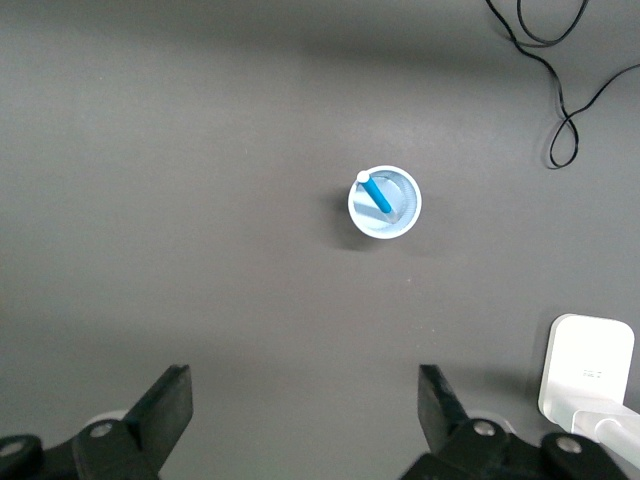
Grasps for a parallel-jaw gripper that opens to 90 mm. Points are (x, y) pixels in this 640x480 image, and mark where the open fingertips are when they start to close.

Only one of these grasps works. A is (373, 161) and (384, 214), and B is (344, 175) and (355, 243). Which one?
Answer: A

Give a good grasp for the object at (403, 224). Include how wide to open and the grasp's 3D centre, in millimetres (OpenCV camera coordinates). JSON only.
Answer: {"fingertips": [[355, 172], [369, 240]], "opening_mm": 90, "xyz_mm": [52, -45, 508]}

